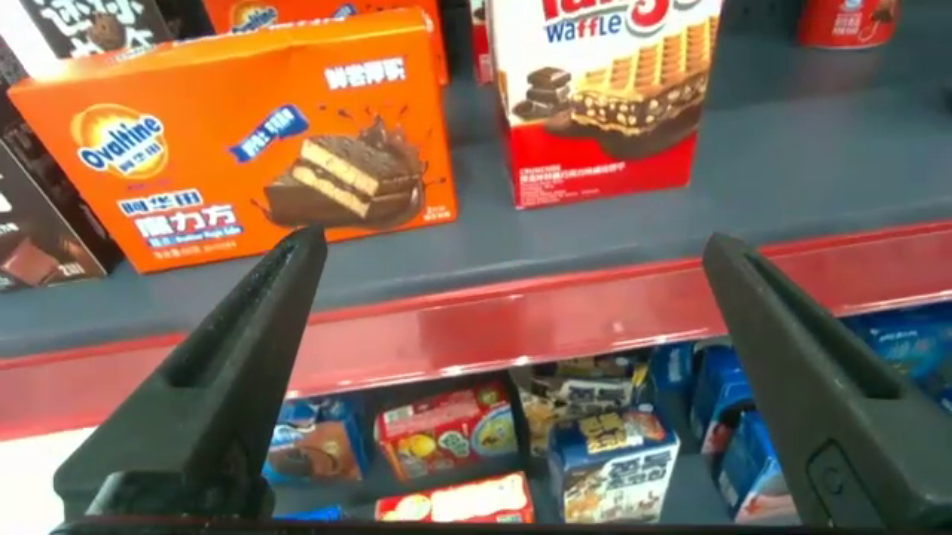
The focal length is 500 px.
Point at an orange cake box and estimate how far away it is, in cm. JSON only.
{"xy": [229, 138], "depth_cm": 22.0}
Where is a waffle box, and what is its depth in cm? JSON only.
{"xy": [600, 60], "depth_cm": 21.9}
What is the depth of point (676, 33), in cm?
21.7
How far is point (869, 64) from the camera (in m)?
0.375
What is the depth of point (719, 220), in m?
0.245
